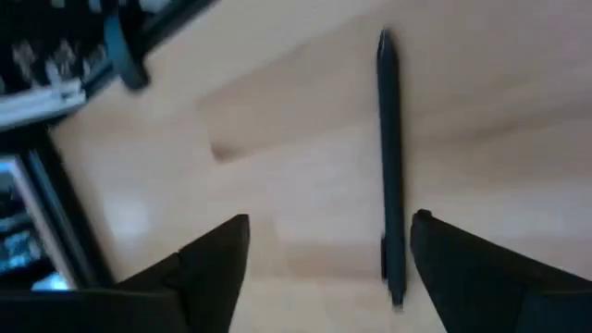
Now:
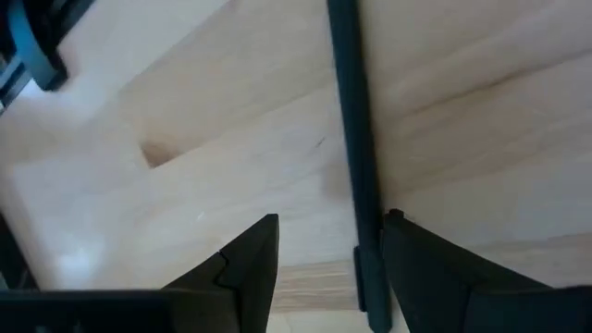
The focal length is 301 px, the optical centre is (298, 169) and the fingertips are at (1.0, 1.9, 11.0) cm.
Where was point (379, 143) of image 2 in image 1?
[407, 161]
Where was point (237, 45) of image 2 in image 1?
[300, 81]
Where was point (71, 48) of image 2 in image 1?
[156, 61]
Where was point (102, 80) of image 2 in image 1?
[180, 89]
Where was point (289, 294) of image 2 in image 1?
[320, 267]
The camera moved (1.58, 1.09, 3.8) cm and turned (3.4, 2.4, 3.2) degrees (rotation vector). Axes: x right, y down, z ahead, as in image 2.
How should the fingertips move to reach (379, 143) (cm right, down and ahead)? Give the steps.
Same point in image 1: (407, 161)
Lens distortion: small
Without the rotation = (407, 161) rotated by (-3.4, -2.4, -3.2) degrees = (393, 173)
Parallax in y = 173 - 143 = 30 px
Pixels from centre = 173 - 169 = 4 px
Depth = (focal length * move down - pixels from centre * move ahead) / parallax = (301 * 1.09 - 4 * 3.8) / 30 = (328.09 - 15.2) / 30 = 312.89 / 30 = 10.4 cm
Right of the camera = (x - centre x) * depth / focal length = (379 - 298) * 10.4 / 301 = 2.8 cm
Down from the camera = (y - centre y) * depth / focal length = (143 - 169) * 10.4 / 301 = -0.9 cm
Offset = (right, down, depth) - fingertips = (2.8, -0.9, 10.4) - (1.0, 1.9, 11.0) = (1.8, -2.8, -0.6) cm
Would the fingertips close on that exact spot? no
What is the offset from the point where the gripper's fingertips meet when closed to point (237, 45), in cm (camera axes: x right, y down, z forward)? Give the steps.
Same point in image 1: (300, 81)
Lens distortion: small
Without the rotation = (300, 81) rotated by (-3.4, -2.4, -3.2) degrees = (283, 100)
Parallax in y = 100 - 45 = 55 px
Pixels from centre = 100 - 169 = -69 px
Depth = (focal length * move down - pixels from centre * move ahead) / parallax = (301 * 1.09 - (-69) * 3.8) / 55 = (328.09 - (-262.2)) / 55 = 590.29 / 55 = 10.7 cm
Right of the camera = (x - centre x) * depth / focal length = (237 - 298) * 10.7 / 301 = -2.2 cm
Down from the camera = (y - centre y) * depth / focal length = (45 - 169) * 10.7 / 301 = -4.4 cm
Offset = (right, down, depth) - fingertips = (-2.2, -4.4, 10.7) - (1.0, 1.9, 11.0) = (-3.2, -6.3, -0.3) cm
Would the fingertips close on that exact spot? no
